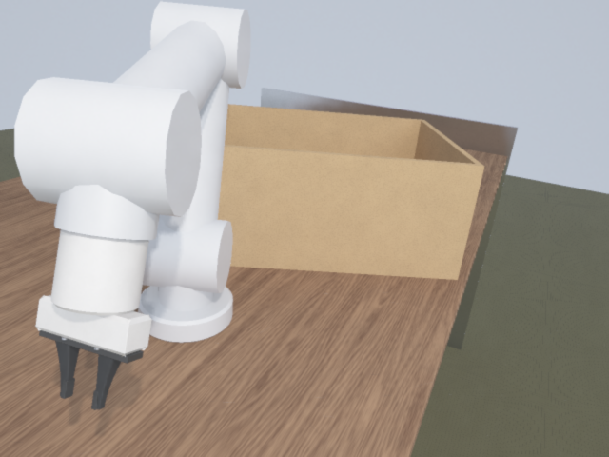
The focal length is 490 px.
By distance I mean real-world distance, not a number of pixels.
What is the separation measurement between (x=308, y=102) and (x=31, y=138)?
6.167 feet

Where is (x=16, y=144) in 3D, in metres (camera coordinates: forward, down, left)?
(0.360, -0.061, 0.210)

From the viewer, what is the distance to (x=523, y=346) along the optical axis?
7.601ft

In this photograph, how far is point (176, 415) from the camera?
0.559 metres

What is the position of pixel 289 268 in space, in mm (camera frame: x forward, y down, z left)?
(900, 72, 27)

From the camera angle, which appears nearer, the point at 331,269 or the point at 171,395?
the point at 171,395

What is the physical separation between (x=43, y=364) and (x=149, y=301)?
15.2 centimetres

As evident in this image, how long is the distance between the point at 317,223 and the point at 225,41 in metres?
0.354

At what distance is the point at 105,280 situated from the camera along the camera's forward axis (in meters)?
0.381

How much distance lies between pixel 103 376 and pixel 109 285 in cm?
8.0

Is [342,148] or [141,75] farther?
[342,148]

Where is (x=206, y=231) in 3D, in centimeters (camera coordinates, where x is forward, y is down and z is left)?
(65.7, 0.4, 13.1)

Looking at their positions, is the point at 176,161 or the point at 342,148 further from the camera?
the point at 342,148

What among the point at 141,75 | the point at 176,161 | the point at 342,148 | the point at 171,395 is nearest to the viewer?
the point at 176,161

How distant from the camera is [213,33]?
61.2 centimetres

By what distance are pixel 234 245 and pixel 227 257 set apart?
16.3 centimetres

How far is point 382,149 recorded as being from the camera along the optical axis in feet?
3.989

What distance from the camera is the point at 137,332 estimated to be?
1.296 feet

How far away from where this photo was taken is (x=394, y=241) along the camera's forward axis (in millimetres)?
885

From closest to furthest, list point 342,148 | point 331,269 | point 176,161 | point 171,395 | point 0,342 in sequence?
point 176,161, point 171,395, point 0,342, point 331,269, point 342,148

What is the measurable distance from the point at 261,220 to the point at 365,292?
0.220 metres

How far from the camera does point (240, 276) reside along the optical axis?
0.862m

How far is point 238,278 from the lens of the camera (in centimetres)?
85.6
